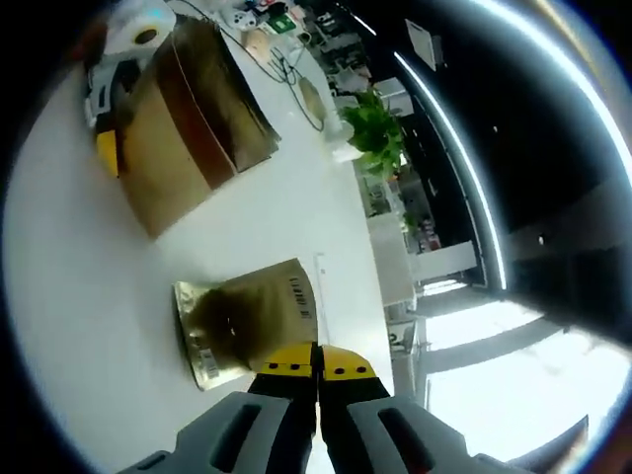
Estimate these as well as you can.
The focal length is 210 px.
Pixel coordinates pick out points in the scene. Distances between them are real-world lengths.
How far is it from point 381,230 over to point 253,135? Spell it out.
One thousand ninety-three millimetres.
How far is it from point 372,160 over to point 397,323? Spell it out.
Two thousand one hundred eighty-three millimetres.
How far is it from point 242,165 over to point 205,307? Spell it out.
One hundred sixty-eight millimetres.
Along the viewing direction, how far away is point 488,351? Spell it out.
One thousand five hundred thirty-seven millimetres.
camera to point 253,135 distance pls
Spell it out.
Ninety-two millimetres.
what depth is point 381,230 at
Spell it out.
One thousand one hundred twenty-nine millimetres.
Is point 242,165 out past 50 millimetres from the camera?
Yes.
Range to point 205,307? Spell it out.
One hundred ninety-two millimetres.
